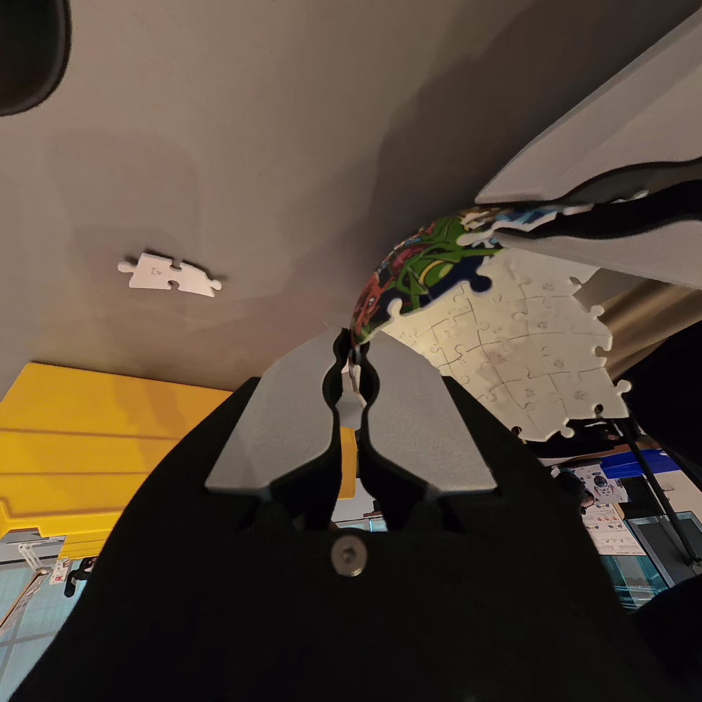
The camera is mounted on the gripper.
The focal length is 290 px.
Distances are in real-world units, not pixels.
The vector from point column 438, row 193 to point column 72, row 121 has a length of 13.6cm.
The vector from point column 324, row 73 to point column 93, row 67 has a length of 6.8cm.
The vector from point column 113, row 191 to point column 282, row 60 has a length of 8.2cm.
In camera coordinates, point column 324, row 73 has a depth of 9.3cm.
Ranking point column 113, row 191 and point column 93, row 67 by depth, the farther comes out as point column 113, row 191.
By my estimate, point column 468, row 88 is 10.0cm from the camera.
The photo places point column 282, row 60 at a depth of 9.0cm.
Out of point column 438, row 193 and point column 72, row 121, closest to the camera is point column 72, row 121.
